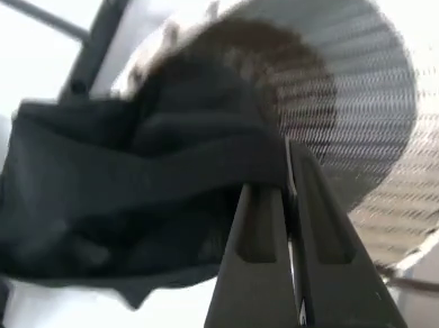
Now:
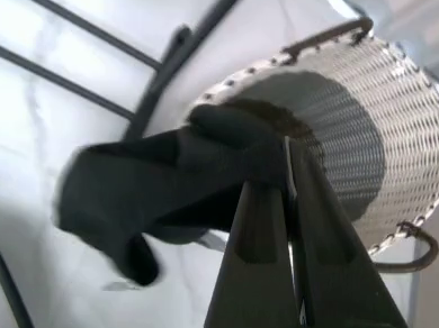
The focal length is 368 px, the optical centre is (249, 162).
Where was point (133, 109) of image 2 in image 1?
[88, 26]
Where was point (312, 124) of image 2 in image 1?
[324, 52]
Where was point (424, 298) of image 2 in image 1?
hidden
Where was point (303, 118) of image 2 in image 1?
[313, 44]
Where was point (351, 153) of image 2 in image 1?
[372, 93]
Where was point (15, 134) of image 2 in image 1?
out of view
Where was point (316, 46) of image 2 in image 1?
out of view
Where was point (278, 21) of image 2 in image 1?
out of view
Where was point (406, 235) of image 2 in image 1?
out of view
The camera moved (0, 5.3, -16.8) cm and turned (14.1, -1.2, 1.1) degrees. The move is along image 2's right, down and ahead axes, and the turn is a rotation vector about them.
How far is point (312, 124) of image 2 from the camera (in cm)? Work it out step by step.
Match in image 1: (324, 52)
Lens distortion: small
With the camera's turn undone = (324, 52) rotated by (-14.1, 1.2, -1.1) degrees = (328, 144)
Shift in y = 144 - 124 = 20 px
Pixels from centre = 144 - 162 = -18 px
Depth = (focal length * move down - pixels from centre * move ahead) / shift = (368 * 5.3 - (-18) * (-16.8)) / 20 = (1950.4 - 302.4) / 20 = 1648 / 20 = 82.4 cm
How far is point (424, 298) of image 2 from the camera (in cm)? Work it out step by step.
Match in image 1: hidden, so can't triangulate
Estimated depth ≈ 109.6 cm
